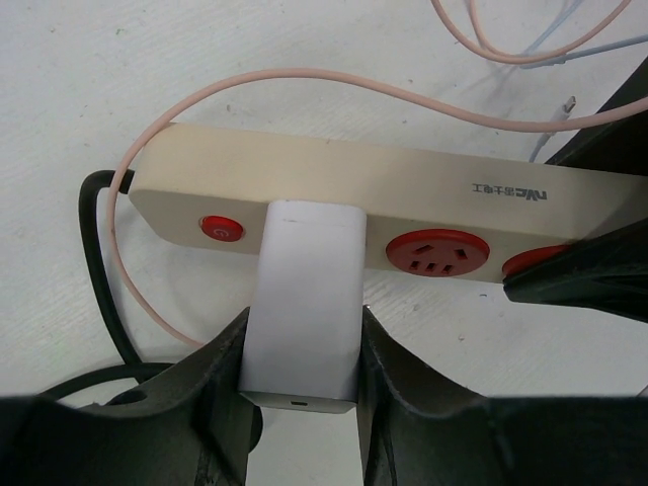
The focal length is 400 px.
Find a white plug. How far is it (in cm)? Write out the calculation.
Position in the image: (309, 304)
Edge pixels: (253, 301), (362, 311)
Apparent size = sqrt((362 - 253)^2 + (311 - 301)^2) = 109 px
Real size ≈ 3.0 cm
Depth = focal length * real size / apparent size = 400 * 3.0 / 109 = 11.0 cm
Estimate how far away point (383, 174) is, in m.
0.13
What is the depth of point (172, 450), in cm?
5.6
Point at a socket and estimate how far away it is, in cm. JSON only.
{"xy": [406, 192], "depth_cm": 12.9}
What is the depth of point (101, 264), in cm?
20.3
